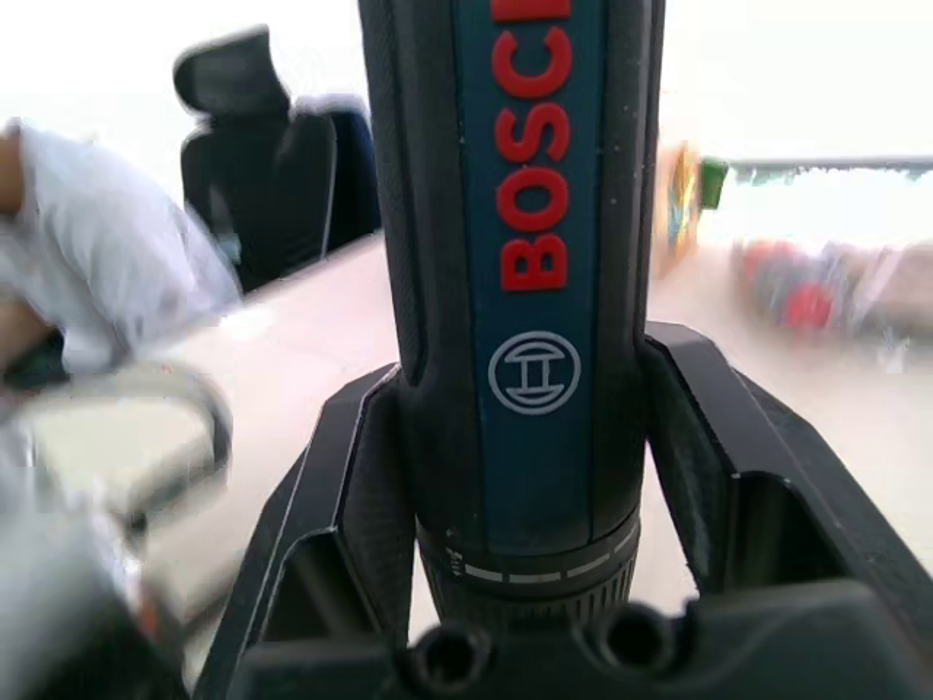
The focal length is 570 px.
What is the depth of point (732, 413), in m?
0.06
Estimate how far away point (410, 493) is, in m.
0.09
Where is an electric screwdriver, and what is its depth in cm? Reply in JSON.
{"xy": [516, 105], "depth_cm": 6.0}
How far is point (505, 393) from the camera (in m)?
0.07
